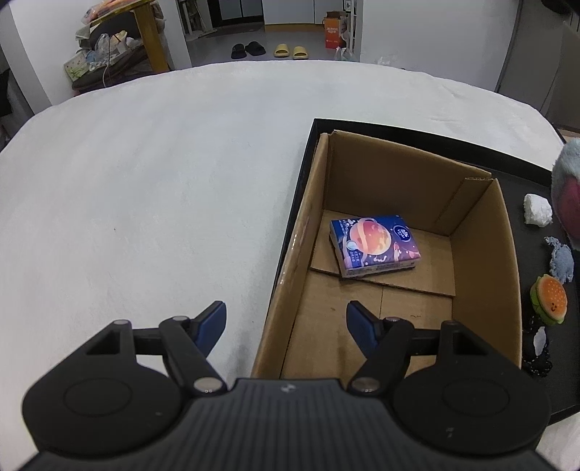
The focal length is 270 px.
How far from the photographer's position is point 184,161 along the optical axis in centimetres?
34.3

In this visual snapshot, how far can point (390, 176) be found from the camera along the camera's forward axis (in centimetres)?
20.3

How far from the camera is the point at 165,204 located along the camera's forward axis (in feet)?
0.993

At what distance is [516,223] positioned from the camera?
0.820ft

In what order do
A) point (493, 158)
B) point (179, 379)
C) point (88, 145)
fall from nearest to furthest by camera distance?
point (179, 379) < point (493, 158) < point (88, 145)

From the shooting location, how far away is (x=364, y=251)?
20.8 cm

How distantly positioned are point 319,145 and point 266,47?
2045mm

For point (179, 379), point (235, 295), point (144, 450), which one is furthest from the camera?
point (235, 295)

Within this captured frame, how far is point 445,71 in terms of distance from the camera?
3.626 ft

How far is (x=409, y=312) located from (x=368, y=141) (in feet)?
0.469

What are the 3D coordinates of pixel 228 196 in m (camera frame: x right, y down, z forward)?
(-0.066, -0.050, 0.301)

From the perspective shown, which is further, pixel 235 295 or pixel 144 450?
pixel 235 295

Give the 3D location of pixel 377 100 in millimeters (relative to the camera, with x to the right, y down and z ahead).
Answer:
(160, -248, 412)

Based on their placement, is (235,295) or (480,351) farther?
(235,295)

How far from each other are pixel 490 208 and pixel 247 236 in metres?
0.227

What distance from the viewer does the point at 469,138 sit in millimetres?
355

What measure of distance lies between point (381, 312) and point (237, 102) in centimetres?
40.5

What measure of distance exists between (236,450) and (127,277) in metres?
0.265

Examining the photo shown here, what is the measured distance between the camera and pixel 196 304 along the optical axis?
0.232 meters

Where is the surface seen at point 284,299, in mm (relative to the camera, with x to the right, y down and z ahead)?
(-1, 31, 143)

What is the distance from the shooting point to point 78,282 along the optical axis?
0.818 ft

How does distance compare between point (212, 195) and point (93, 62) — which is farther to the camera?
point (93, 62)

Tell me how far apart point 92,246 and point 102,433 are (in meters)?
0.318
